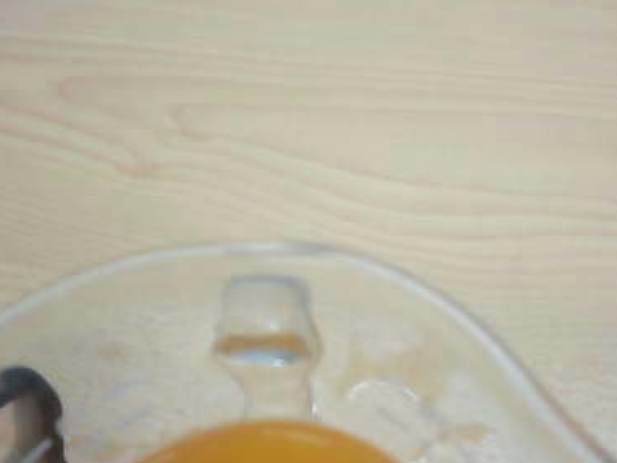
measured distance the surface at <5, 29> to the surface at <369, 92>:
0.159 meters.
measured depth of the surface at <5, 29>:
0.326 meters.
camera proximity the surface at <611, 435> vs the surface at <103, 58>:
The surface at <611, 435>.
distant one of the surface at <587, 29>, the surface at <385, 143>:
The surface at <587, 29>.
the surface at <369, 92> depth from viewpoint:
0.273 meters.
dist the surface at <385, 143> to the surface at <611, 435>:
0.121 meters.
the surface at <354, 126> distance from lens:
0.259 meters.
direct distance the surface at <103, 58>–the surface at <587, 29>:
0.188 meters.
